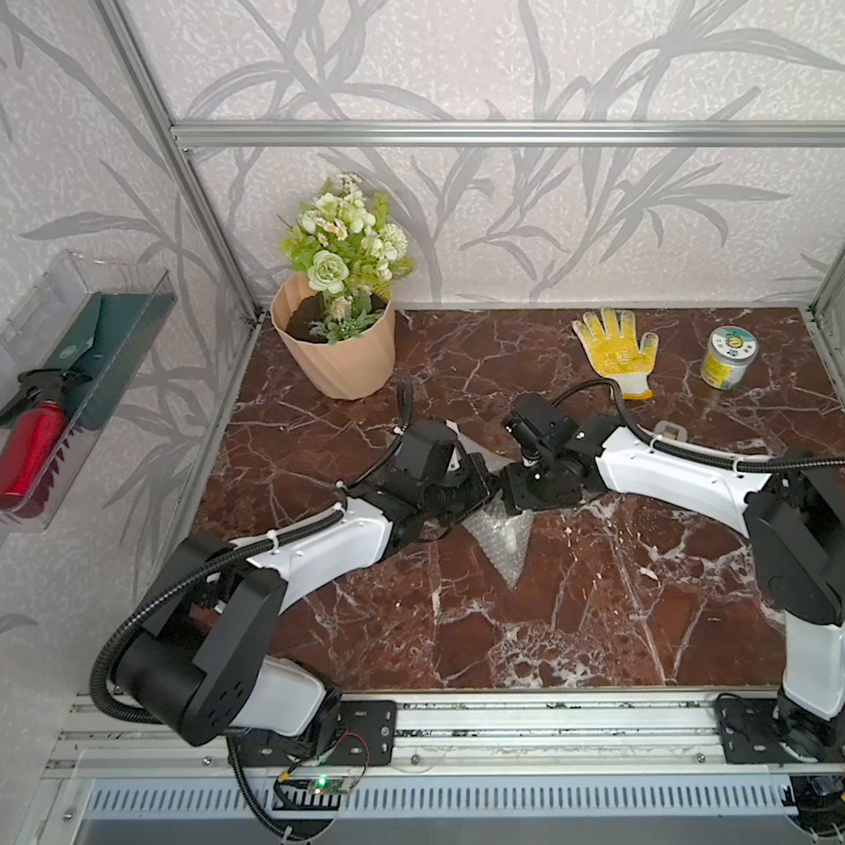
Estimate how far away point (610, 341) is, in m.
1.175
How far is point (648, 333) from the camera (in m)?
1.181
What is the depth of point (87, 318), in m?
0.768
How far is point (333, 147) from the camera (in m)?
0.995
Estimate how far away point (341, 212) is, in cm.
92.8
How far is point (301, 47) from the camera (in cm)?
87.5
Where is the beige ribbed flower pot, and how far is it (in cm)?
(356, 369), 98.3 cm
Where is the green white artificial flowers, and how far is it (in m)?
(343, 238), 0.917 m
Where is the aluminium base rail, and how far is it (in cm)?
(84, 734), 76.4 cm
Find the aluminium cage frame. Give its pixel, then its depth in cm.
(189, 138), 94.9 cm
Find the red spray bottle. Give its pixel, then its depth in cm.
(17, 480), 57.3 cm
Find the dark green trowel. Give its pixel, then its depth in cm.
(101, 343), 74.6 cm
